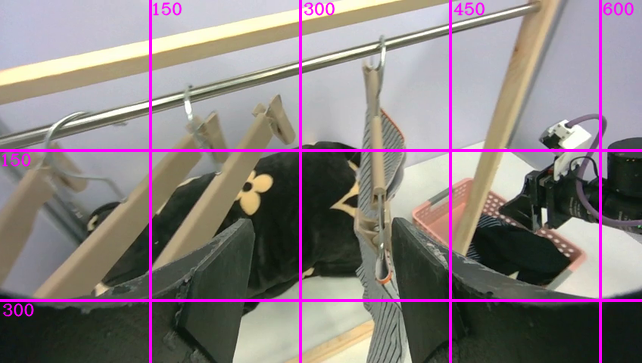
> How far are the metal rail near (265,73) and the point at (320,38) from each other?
48.9 cm
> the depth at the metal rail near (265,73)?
24.1 cm
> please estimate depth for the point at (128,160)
69.1 cm
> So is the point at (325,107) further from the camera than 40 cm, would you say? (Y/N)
Y
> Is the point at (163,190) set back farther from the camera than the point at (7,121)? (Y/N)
N
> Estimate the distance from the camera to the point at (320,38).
67.8 cm
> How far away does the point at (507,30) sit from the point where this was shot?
84.7 cm
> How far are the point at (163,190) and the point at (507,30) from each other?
93.3 cm
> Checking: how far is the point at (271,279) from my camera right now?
64.4 cm
